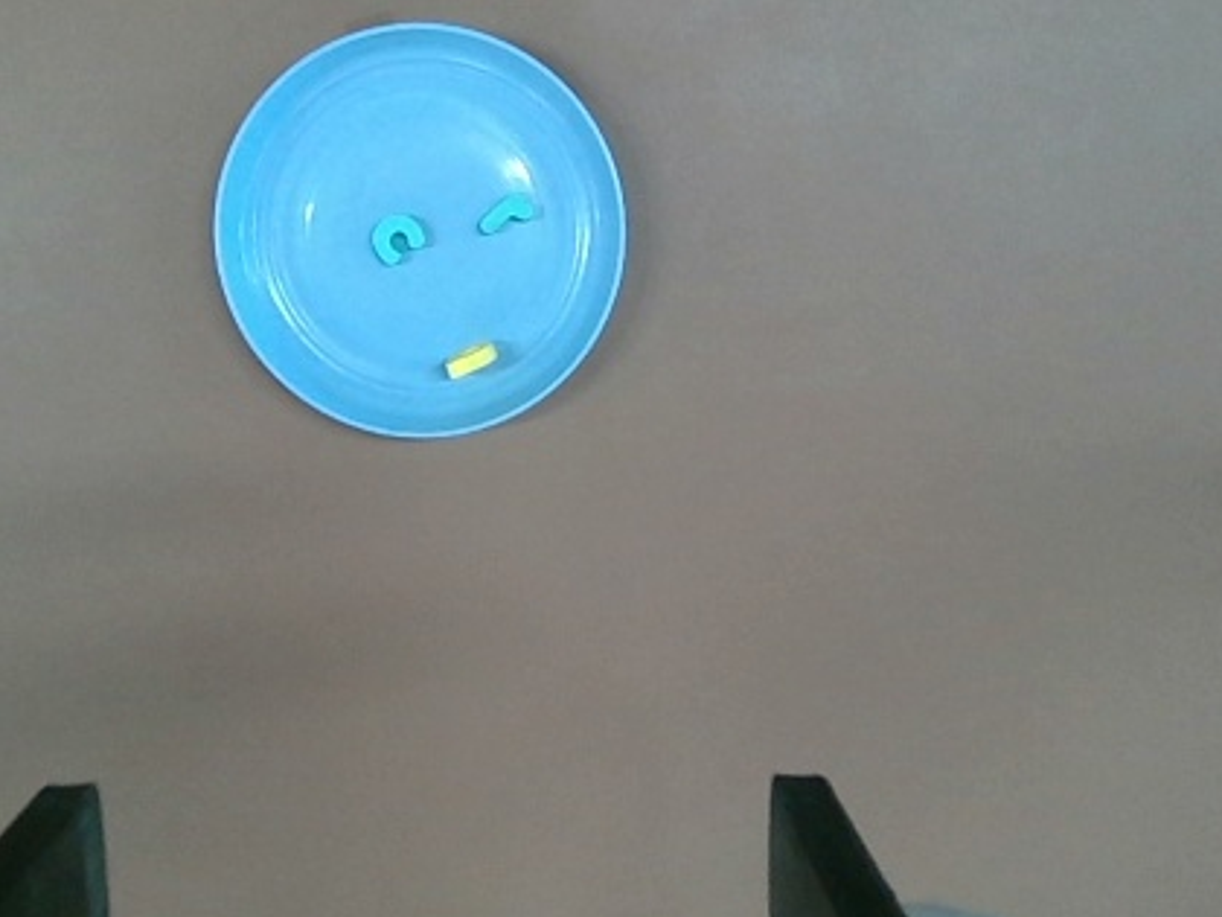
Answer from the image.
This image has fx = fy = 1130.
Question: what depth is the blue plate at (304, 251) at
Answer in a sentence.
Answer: The distance from the camera to the blue plate at (304, 251) is 55.7 cm.

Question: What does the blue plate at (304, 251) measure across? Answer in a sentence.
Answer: The width across the blue plate at (304, 251) works out to 19.9 cm.

